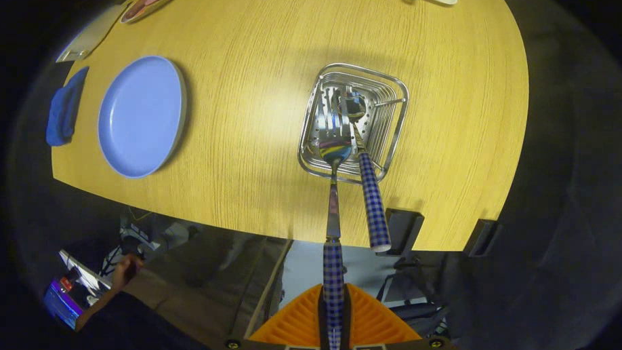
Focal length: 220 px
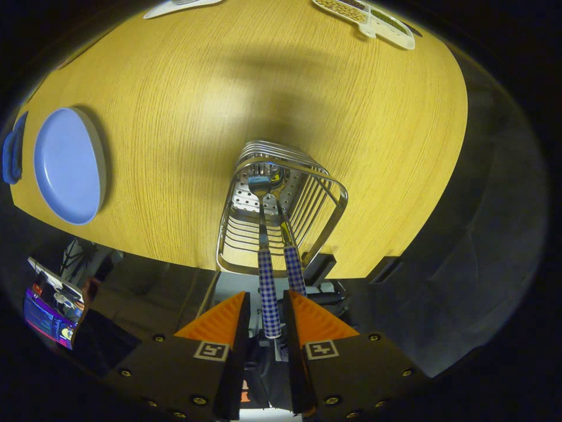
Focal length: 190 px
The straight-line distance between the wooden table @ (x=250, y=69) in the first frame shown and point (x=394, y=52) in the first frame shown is 18.9 centimeters.
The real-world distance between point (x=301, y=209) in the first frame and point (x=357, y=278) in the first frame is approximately 106.1 centimeters.
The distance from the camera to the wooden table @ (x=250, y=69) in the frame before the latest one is 25.8 centimeters.
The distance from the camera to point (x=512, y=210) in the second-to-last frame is 27.6 centimeters.
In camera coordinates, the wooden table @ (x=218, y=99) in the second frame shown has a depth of 18.4 centimeters.
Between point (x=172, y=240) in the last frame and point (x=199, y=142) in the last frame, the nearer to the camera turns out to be point (x=199, y=142) in the last frame.
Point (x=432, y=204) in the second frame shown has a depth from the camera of 30.4 centimeters.
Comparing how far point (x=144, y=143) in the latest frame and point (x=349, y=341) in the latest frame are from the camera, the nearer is point (x=349, y=341) in the latest frame.
